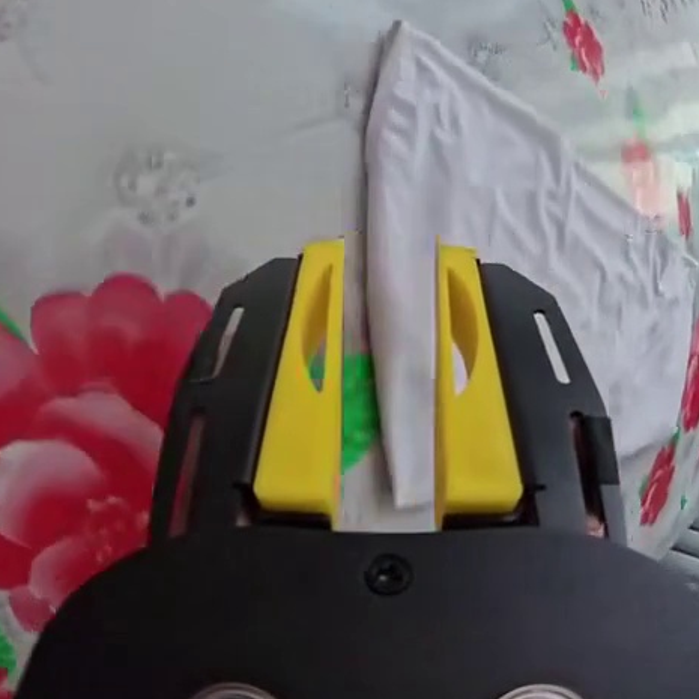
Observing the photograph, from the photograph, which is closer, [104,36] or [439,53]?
[104,36]

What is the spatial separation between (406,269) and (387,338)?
0.04 metres

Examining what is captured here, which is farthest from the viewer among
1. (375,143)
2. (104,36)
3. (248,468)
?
(375,143)

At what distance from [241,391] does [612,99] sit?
0.44 metres

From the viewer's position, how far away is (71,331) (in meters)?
0.14

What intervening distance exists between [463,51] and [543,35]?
0.365 feet

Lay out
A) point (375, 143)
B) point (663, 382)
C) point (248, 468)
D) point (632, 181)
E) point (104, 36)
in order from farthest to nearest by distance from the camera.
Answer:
point (663, 382) → point (632, 181) → point (375, 143) → point (104, 36) → point (248, 468)

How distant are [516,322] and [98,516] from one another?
176mm

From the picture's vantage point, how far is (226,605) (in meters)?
0.05

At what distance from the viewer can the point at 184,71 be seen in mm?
146

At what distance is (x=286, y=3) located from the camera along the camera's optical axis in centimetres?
15.8

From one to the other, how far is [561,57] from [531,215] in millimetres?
158

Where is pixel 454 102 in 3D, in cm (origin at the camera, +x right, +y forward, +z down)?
(6.1, 21.6, -14.5)

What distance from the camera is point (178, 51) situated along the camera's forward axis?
142mm

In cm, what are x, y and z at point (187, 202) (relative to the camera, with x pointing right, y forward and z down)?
(-6.7, 15.9, -5.7)

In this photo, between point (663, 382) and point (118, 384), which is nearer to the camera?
point (118, 384)

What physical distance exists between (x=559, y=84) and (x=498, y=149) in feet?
0.38

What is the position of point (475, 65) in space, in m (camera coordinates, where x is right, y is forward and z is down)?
(0.080, 0.221, -0.180)

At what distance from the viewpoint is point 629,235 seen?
34.4 centimetres

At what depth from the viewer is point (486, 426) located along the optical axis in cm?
7.5

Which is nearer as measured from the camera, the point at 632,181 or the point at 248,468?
the point at 248,468

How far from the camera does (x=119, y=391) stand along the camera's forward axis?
15.8 cm

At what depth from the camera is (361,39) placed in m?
0.18
